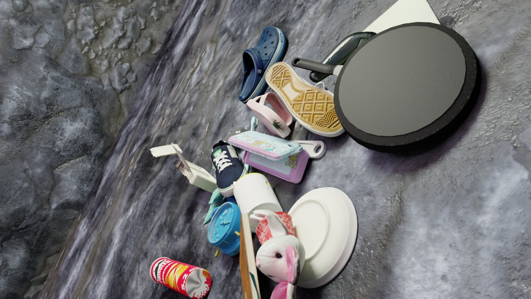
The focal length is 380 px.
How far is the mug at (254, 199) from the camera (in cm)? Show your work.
Edge pixels: (257, 172), (253, 232)
Physical size parallel to the image plane: about 12.5 cm
Size in the image = sqrt((257 - 253)^2 + (232 - 172)^2) = 60 px
Depth = focal length * physical size / size in the image = 380 * 12.5 / 60 = 79.2 cm
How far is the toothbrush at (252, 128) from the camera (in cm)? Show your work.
Edge pixels: (255, 116), (248, 172)
Physical size parallel to the image plane: about 14.8 cm
Size in the image = sqrt((255 - 248)^2 + (172 - 116)^2) = 56 px
Depth = focal length * physical size / size in the image = 380 * 14.8 / 56 = 100.4 cm
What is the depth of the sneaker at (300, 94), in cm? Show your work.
Edge pixels: (265, 79), (344, 130)
Physical size parallel to the image plane: about 19.9 cm
Size in the image = sqrt((344 - 265)^2 + (130 - 79)^2) = 94 px
Depth = focal length * physical size / size in the image = 380 * 19.9 / 94 = 80.4 cm
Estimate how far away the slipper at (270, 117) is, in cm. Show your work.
Edge pixels: (255, 97), (288, 135)
Physical size parallel to the image plane: about 11.7 cm
Size in the image = sqrt((288 - 255)^2 + (135 - 97)^2) = 50 px
Depth = focal length * physical size / size in the image = 380 * 11.7 / 50 = 88.9 cm
